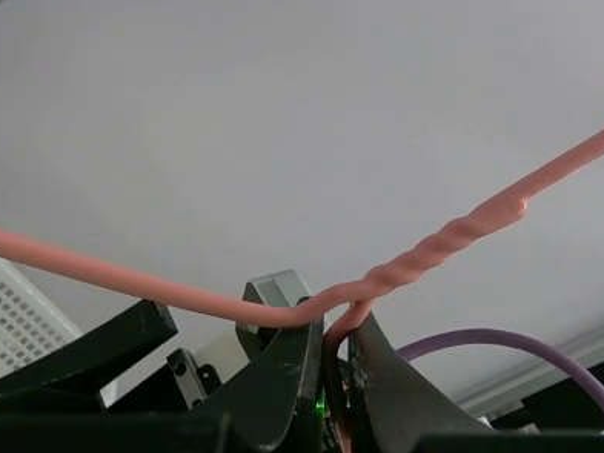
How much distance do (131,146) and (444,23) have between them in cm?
35.1

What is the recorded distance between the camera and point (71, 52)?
23.36 inches

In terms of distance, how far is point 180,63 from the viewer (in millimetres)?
607

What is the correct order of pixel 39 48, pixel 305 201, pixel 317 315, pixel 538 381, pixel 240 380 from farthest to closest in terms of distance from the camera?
pixel 538 381 > pixel 305 201 > pixel 39 48 > pixel 317 315 > pixel 240 380

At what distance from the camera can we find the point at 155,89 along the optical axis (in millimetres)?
618

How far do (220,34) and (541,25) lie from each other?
0.331 meters

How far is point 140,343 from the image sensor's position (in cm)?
27.0

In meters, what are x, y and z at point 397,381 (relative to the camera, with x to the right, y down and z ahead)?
(0.014, 0.024, 0.090)

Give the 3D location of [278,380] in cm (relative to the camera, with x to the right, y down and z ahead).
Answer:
(-0.3, 2.4, 9.2)

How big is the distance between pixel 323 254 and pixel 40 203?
32.6 centimetres

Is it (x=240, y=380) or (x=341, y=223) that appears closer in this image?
(x=240, y=380)

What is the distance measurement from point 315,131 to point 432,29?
0.160 meters

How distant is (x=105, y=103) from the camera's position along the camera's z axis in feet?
2.041

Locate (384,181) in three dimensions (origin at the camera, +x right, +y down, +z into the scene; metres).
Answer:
(0.096, -0.051, 0.693)

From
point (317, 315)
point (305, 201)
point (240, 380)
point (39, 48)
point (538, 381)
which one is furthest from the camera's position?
point (538, 381)

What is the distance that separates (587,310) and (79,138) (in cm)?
70.0

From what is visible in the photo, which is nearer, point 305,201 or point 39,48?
point 39,48

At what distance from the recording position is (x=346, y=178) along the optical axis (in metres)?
0.688

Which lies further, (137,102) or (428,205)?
(428,205)

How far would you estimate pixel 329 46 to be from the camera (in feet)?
1.998

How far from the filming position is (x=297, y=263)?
742 mm

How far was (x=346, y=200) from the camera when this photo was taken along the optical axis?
2.306 ft

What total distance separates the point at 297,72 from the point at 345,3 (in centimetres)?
8.3
